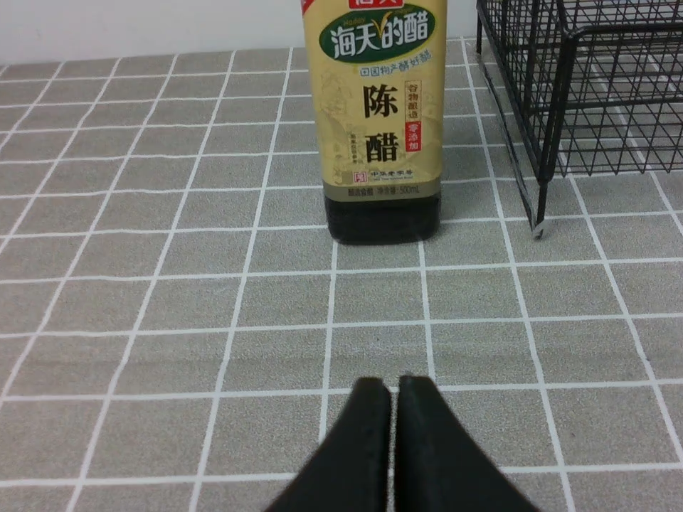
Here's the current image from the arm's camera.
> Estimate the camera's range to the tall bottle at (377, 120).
304 mm
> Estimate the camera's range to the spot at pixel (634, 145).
419 mm
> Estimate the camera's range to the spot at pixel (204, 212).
396 mm
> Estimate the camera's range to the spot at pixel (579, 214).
372 mm
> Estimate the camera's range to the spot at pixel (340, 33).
277 mm
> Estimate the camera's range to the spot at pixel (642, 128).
433 mm
